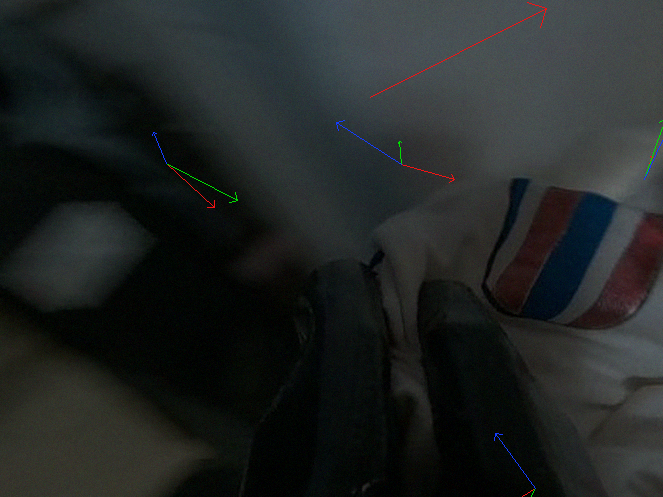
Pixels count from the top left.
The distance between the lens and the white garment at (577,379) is 0.094 meters.
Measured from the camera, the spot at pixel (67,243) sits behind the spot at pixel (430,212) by 0.290 meters.
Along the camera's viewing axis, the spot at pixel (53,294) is 0.393 meters out.
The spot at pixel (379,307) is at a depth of 0.080 meters.
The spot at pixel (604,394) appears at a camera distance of 0.095 meters.
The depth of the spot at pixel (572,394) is 0.094 meters.
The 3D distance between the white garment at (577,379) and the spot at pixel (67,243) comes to 0.367 meters.
